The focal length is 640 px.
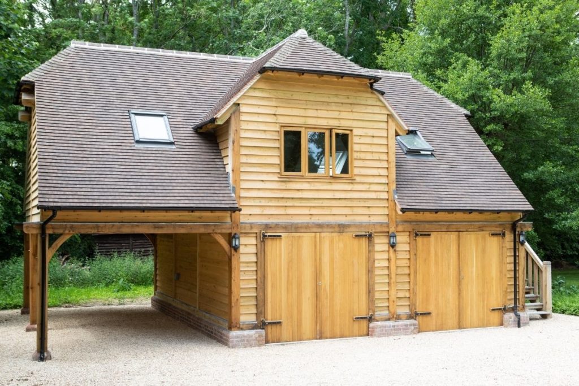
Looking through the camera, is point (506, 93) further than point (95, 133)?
Yes

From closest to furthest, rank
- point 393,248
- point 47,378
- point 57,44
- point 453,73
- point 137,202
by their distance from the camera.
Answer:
1. point 47,378
2. point 137,202
3. point 393,248
4. point 453,73
5. point 57,44

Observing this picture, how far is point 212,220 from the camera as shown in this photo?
12000 mm

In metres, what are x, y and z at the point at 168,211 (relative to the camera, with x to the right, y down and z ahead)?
(-2.19, 0.34, 11.55)

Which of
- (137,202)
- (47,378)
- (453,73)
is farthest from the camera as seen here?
(453,73)

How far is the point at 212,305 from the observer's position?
13.1m

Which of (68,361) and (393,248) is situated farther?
(393,248)

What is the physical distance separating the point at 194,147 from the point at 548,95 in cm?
1357

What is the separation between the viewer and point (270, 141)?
12.5 m

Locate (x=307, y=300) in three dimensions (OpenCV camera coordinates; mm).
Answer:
(360, 2118, 12508)

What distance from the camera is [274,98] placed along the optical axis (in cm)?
1251

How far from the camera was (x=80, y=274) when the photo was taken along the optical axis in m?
21.1

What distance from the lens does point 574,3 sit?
21359 mm

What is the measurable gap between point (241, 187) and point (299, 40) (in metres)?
3.53

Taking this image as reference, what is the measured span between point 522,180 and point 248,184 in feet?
46.9

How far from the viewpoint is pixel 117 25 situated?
1112 inches

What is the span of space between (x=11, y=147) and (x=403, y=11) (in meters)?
22.9

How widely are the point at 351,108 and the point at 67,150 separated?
565 centimetres

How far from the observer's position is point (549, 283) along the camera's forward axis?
15.7 m

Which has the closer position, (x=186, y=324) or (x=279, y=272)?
(x=279, y=272)

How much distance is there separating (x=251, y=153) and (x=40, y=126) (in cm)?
409

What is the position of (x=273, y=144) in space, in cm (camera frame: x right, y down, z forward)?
(-32, -95, 1248)

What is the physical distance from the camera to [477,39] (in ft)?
76.3
